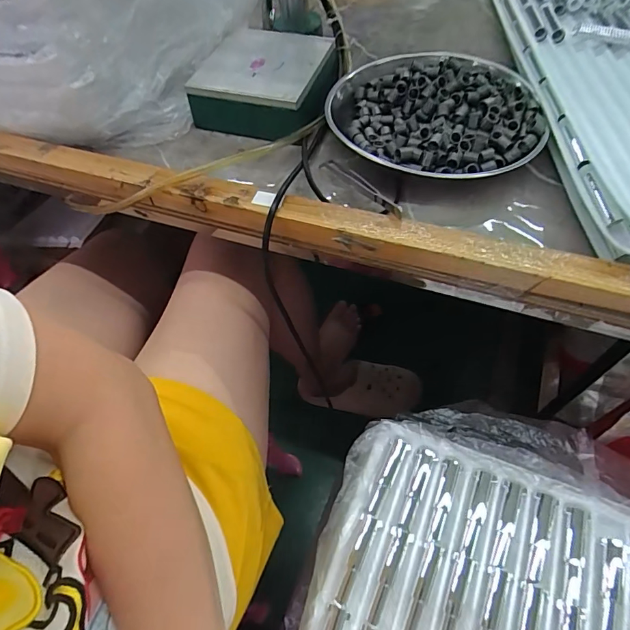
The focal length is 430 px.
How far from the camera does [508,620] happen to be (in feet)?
1.22

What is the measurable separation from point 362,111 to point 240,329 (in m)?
0.26

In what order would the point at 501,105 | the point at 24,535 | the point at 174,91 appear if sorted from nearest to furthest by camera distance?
the point at 24,535, the point at 501,105, the point at 174,91

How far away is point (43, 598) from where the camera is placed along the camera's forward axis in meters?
0.23

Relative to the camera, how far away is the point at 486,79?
1.355 feet

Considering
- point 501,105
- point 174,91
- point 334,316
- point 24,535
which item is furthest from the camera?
point 334,316

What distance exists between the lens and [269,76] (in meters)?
0.43

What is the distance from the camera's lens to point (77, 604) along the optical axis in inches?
8.91

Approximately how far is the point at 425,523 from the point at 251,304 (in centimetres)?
28.2

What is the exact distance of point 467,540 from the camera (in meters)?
0.40

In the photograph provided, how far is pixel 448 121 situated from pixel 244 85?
0.20 metres

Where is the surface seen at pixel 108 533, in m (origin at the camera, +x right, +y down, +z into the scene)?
(-0.119, 0.126, 0.247)

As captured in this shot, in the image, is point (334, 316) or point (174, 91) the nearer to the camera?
point (174, 91)

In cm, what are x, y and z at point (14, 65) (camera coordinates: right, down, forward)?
(-28.2, -23.4, 40.1)

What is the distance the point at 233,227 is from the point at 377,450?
10.44 inches

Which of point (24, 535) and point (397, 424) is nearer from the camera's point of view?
point (24, 535)

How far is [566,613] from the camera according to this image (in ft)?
1.21

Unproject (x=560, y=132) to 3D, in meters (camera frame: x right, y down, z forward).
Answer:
(0.219, -0.162, 0.381)

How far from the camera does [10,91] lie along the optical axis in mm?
417

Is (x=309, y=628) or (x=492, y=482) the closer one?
(x=309, y=628)

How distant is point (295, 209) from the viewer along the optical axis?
0.36m

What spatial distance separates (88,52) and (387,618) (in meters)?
0.58

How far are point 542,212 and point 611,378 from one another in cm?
26.9
